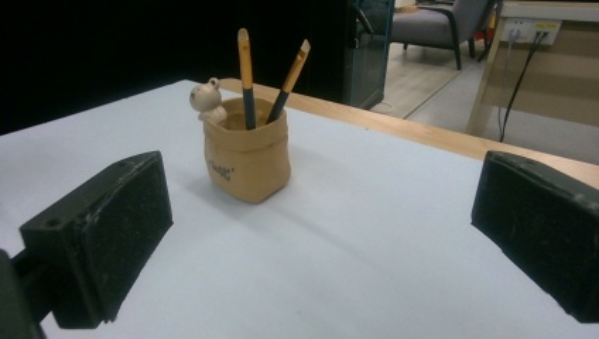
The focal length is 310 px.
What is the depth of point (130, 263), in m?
0.07
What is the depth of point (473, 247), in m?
0.24
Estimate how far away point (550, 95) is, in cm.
120.2
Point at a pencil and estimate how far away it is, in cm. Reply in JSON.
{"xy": [303, 54], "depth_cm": 21.6}
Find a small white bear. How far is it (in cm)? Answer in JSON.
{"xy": [205, 96], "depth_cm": 25.6}
